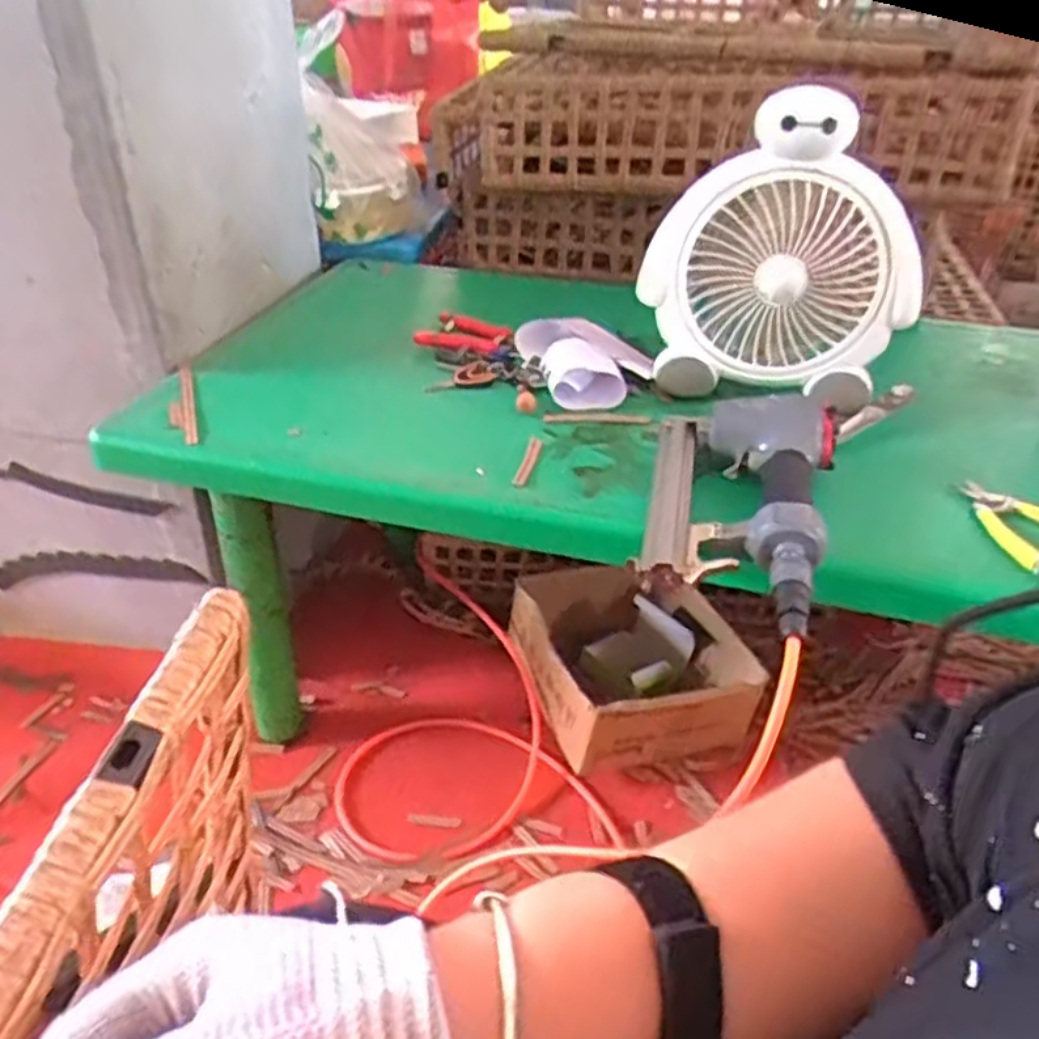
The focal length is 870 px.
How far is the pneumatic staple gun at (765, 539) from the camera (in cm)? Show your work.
Opposite edges: (785, 392), (785, 639)
Real size: about 18.8 cm
Size in pixels = 639 - 392 = 247 px
Depth = focal length * real size / size in pixels = 870 * 18.8 / 247 = 66.2 cm
